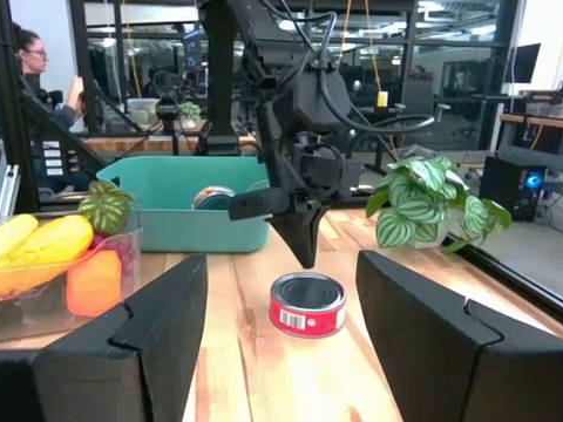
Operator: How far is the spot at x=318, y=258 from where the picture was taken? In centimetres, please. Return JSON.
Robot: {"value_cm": 58.5}
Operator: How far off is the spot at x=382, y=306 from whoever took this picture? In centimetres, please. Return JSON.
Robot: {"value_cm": 9.3}
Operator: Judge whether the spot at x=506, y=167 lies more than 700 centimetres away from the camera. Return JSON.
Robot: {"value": false}
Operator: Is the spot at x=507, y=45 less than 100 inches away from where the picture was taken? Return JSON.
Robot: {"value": false}
